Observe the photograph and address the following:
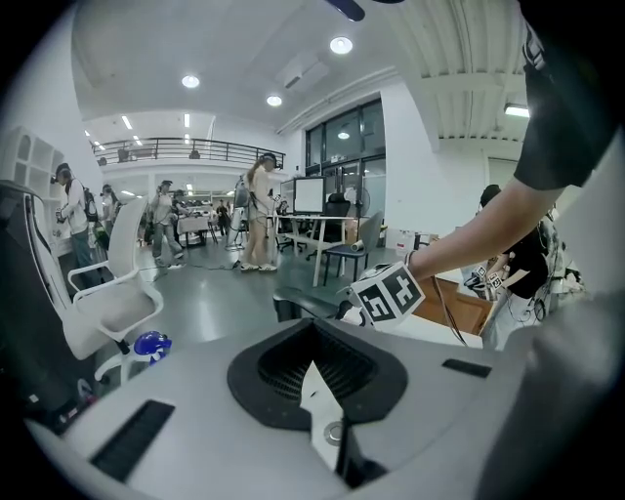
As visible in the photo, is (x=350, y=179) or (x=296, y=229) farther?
(x=350, y=179)

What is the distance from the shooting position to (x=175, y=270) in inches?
72.36

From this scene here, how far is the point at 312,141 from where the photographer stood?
537.2 centimetres

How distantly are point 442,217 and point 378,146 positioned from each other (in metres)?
2.588

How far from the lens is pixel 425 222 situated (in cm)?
284.7

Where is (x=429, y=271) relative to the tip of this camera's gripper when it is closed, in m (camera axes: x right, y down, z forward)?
(0.216, -0.007, 0.122)

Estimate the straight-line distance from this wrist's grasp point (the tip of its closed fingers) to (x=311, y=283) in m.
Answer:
1.606

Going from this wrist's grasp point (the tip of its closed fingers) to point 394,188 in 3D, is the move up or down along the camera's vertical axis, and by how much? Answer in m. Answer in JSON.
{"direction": "up", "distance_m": 1.507}

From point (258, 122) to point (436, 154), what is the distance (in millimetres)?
6546

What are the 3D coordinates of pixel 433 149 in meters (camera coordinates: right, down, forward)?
(2.665, -2.128, 2.288)

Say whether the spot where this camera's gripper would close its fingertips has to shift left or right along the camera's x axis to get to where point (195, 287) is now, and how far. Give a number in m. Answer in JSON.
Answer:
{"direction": "left", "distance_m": 1.344}

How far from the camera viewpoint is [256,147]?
5185 millimetres

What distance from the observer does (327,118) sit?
4.396m

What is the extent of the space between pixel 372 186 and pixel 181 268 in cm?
491.5

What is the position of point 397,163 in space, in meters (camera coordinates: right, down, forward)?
(2.134, -2.053, 2.996)

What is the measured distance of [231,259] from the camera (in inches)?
95.63

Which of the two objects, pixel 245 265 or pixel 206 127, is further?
pixel 206 127

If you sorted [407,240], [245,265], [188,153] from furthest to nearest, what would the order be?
[188,153]
[407,240]
[245,265]

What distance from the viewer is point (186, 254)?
8.578 feet

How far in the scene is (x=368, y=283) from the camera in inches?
7.96

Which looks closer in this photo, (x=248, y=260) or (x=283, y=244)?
(x=248, y=260)

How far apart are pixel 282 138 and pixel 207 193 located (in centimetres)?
417.0

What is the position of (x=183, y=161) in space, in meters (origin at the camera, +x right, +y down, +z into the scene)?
(-4.234, -2.872, 3.567)

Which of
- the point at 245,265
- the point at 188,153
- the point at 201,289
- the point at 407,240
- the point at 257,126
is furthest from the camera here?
the point at 257,126

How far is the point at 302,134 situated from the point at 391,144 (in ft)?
12.952

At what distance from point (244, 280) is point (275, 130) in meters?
6.960

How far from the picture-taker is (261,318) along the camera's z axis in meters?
1.089
